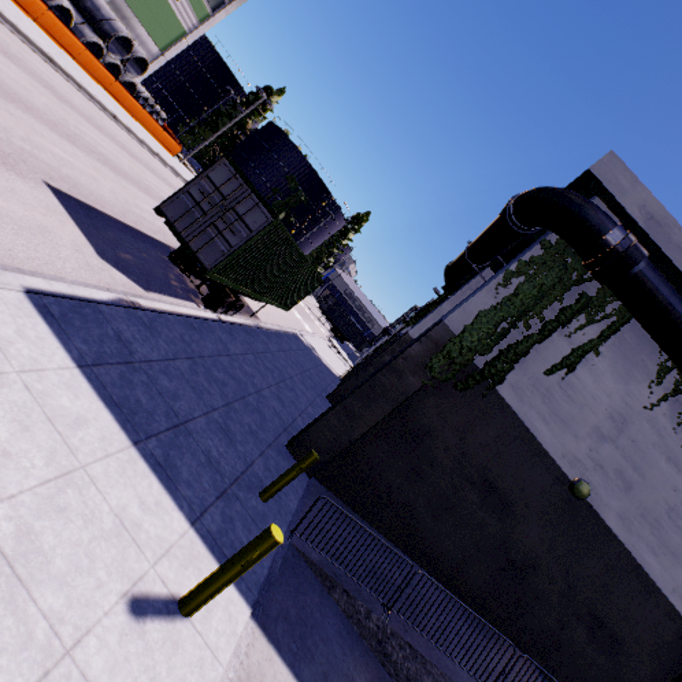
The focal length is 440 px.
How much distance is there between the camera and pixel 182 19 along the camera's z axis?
122 ft

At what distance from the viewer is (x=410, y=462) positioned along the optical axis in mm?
11247

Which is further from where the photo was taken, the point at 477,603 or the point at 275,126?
the point at 275,126

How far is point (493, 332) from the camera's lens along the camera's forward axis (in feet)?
34.4

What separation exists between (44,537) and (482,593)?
10.3 m

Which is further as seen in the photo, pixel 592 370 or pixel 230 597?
pixel 592 370

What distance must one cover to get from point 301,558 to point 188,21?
45.8 meters

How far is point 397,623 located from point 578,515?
5.69m

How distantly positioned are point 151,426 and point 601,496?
10499 mm

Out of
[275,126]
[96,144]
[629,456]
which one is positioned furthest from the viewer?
[275,126]

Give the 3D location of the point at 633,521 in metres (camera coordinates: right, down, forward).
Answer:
(7.18, 4.36, 10.88)

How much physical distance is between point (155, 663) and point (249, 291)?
38.9ft

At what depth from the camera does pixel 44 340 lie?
563cm

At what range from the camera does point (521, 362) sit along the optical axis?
11.1 meters

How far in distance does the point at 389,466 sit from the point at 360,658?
4443 mm

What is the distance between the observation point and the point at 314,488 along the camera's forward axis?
426 inches

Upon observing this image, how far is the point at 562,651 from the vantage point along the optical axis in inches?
433

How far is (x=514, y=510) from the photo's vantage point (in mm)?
11075

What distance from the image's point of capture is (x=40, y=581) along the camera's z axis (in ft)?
12.0

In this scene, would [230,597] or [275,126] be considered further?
[275,126]

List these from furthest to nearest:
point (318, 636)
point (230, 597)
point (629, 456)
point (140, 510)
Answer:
point (629, 456) → point (318, 636) → point (230, 597) → point (140, 510)

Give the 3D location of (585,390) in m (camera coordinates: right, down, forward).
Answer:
(6.18, 1.22, 10.96)

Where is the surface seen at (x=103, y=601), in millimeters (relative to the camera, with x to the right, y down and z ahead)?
(-2009, 2191, 4020)
